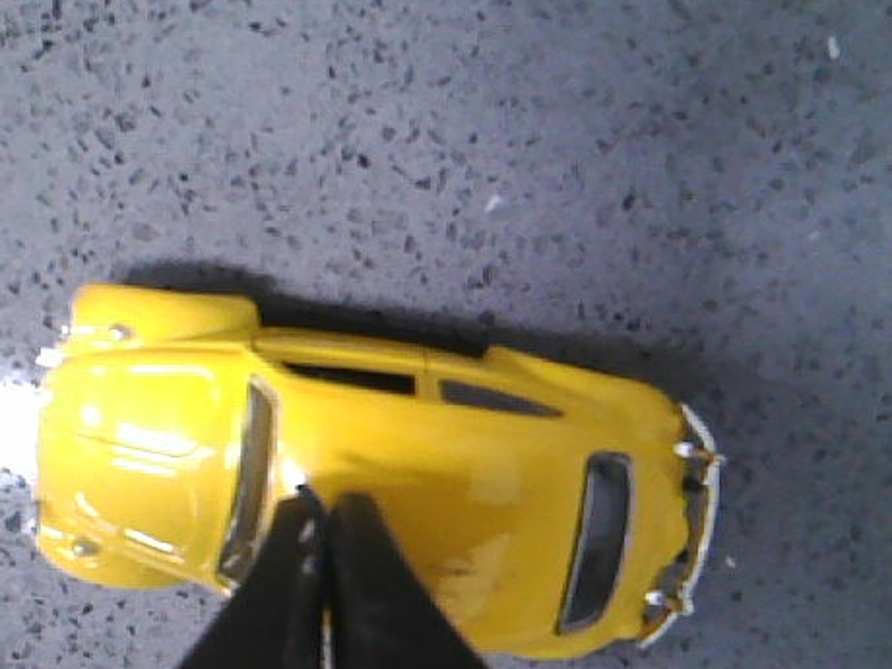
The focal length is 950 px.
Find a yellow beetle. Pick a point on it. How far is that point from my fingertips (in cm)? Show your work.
Where the fingertips would meet: pixel (339, 566), depth ≈ 11.7 cm
Yellow beetle: pixel (543, 489), depth ≈ 13.0 cm
Forward = object depth − fingertip depth = 13.0 − 11.7 = 1.3 cm
Right of the fingertips ≈ 2.8 cm
Down from the fingertips ≈ -0.7 cm
Distance = √(forward² + right² + down²) = √(1.3² + 2.8² + (-0.7)²) = 3.2 cm
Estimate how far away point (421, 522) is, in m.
0.126
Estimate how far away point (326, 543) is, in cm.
10.2
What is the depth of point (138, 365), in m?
0.136
